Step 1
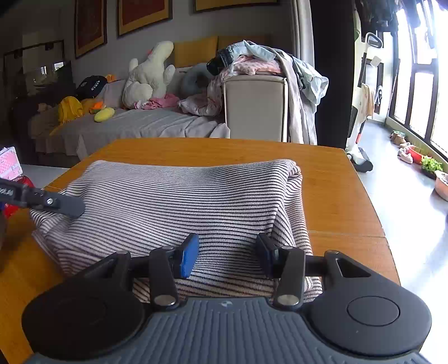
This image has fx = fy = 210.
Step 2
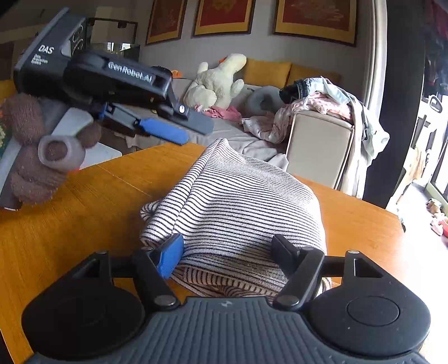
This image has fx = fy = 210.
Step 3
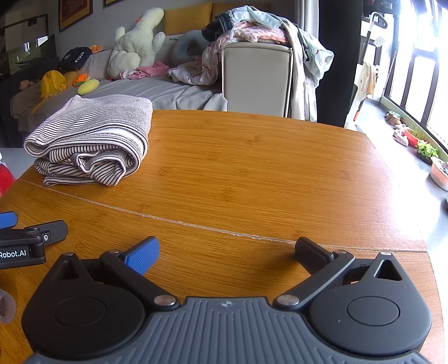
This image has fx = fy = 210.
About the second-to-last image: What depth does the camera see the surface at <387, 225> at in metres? Roughly 0.31 m.
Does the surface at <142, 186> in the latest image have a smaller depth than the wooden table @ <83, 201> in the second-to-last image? Yes.
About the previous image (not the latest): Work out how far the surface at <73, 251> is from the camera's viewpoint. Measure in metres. Roughly 0.18 m.
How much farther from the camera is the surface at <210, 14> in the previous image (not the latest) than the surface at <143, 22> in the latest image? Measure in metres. 0.54 m.
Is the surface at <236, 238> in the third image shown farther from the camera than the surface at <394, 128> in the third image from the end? No.
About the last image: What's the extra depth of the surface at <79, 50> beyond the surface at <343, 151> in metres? Roughly 1.02 m.
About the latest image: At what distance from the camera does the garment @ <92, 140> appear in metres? Roughly 0.19 m.
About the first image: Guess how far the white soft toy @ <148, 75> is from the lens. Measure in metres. Roughly 1.34 m.
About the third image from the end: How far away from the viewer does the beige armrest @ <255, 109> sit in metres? Roughly 0.77 m.
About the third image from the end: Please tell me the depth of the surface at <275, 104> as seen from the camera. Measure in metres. Roughly 0.73 m.
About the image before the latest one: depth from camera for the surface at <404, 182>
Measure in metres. Roughly 1.16 m.
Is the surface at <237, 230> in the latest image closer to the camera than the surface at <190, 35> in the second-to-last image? Yes.
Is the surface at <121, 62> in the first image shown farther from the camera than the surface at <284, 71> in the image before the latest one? Yes.
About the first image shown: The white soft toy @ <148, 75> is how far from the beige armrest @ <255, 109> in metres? Roughly 1.07 m.
